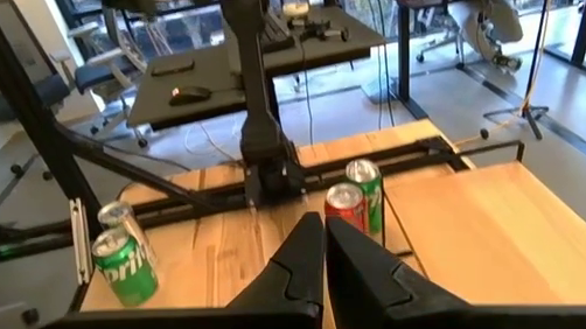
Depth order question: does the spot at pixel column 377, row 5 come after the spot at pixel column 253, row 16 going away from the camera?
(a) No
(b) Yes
b
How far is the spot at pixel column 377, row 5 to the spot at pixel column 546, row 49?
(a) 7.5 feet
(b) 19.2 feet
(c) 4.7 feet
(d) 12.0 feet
c
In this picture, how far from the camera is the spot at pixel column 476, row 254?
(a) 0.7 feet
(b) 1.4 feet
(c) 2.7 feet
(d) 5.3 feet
b
